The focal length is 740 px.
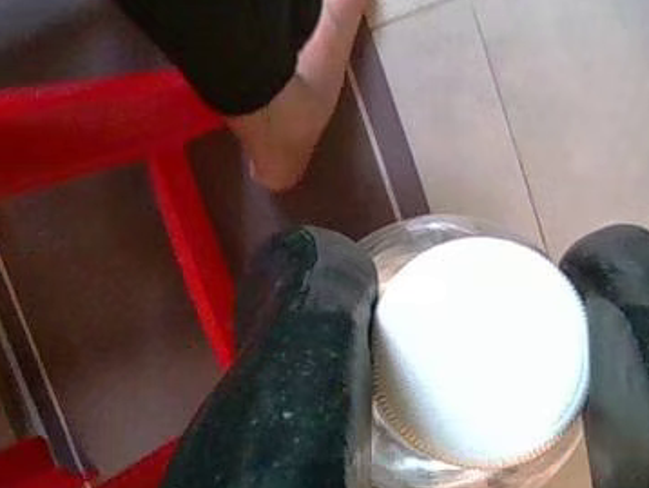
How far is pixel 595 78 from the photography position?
591 mm

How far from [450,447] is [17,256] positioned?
0.816 m

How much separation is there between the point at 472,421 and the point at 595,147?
57.1cm

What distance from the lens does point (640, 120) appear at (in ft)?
1.921

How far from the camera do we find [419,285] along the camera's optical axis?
87 mm

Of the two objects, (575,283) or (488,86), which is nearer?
(575,283)

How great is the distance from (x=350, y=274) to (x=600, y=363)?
0.097 ft

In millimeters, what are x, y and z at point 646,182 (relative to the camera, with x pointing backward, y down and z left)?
(-595, -53, -273)

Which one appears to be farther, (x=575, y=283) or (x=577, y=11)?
(x=577, y=11)

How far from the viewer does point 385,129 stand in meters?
0.655

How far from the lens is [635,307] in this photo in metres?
0.072

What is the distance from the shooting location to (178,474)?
2.42 inches

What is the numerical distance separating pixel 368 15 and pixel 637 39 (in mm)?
229

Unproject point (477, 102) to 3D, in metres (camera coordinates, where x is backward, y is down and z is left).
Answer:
(-0.629, -0.124, -0.134)

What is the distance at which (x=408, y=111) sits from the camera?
65.1 cm

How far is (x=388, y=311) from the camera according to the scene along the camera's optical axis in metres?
0.086

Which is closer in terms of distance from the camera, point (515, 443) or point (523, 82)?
point (515, 443)

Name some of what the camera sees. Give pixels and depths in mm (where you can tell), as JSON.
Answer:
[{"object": "white lid", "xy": [479, 351], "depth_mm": 84}, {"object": "red plastic chair", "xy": [53, 160]}]
